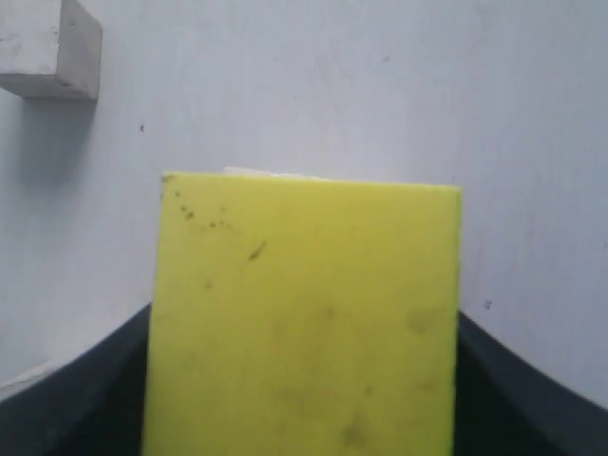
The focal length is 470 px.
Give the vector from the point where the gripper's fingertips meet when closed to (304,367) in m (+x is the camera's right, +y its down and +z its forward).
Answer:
(-0.001, -0.001, -0.029)

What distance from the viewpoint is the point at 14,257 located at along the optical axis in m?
0.238

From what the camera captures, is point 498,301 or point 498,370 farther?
point 498,301

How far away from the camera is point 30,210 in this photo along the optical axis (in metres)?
0.239

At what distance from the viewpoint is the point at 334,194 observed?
93 mm

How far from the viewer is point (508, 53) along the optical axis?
23.5 cm

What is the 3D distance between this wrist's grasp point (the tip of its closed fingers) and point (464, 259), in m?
0.134

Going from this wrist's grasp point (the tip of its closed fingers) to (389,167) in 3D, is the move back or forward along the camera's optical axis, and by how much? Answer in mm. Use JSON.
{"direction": "forward", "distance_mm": 114}

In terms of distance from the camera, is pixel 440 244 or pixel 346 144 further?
pixel 346 144

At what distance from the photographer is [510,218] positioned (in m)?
0.229

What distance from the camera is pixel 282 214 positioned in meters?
0.093

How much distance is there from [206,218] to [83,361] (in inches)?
1.31

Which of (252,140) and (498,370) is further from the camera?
(252,140)

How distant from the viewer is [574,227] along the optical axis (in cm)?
22.8

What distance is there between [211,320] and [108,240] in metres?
0.165

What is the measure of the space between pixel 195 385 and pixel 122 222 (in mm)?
164

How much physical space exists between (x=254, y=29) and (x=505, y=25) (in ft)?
0.414

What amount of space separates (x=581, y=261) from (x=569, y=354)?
0.045 m

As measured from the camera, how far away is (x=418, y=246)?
3.62 inches

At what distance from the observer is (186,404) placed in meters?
0.091

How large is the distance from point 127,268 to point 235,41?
127 millimetres

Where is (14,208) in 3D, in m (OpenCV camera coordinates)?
(-0.146, 0.001, 0.240)

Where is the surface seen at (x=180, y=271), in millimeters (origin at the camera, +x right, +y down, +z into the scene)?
(-24, 13, 93)

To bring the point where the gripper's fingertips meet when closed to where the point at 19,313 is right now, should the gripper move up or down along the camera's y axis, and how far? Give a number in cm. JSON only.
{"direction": "down", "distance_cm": 2.1}

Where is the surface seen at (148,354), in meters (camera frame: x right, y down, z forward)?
(-0.030, 0.029, 0.091)
